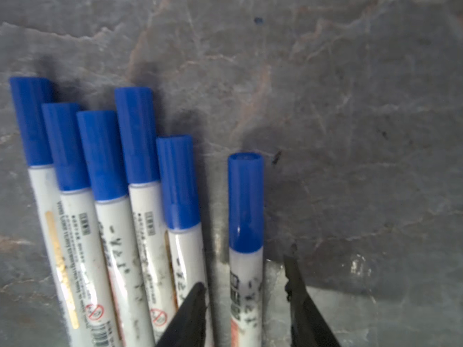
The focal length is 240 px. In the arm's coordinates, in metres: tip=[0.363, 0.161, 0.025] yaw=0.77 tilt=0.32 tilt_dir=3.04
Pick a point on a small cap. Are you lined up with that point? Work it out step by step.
Small cap: pixel (99, 128)
Where the gripper would land: (244, 295)
Gap right in the picture ≈ -0.057 m
Gap up in the picture ≈ 0.061 m
Picture right, in the arm's axes = (cos(yaw), sin(yaw)) = (cos(0.77), sin(0.77)) = (0.718, 0.696)
Picture up, in the arm's axes = (-sin(yaw), cos(yaw)) = (-0.696, 0.718)
Move = gap right × picture right + gap up × picture up = -0.057 × (0.718, 0.696) + 0.061 × (-0.696, 0.718) = (-0.083, 0.004) m
Target = tip + move = (0.363, 0.161) + (-0.083, 0.004) = (0.280, 0.165) m
Length of the move = √((-0.083)² + 0.004²) = 0.083 m
Lined up (within 0.02 m)? 0.083 ≥ 0.02, so no
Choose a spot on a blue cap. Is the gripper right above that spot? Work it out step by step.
Blue cap: pixel (31, 88)
Where the gripper would land: (244, 295)
Gap right in the picture ≈ -0.087 m
Gap up in the picture ≈ 0.075 m
Picture right, in the arm's axes = (cos(yaw), sin(yaw)) = (cos(0.77), sin(0.77)) = (0.718, 0.696)
Picture up, in the arm's axes = (-sin(yaw), cos(yaw)) = (-0.696, 0.718)
Move = gap right × picture right + gap up × picture up = -0.087 × (0.718, 0.696) + 0.075 × (-0.696, 0.718) = (-0.115, -0.007) m
Target = tip + move = (0.363, 0.161) + (-0.115, -0.007) = (0.248, 0.154) m
Length of the move = √((-0.115)² + (-0.007)²) = 0.115 m
Lined up (within 0.02 m)? 0.115 ≥ 0.02, so no
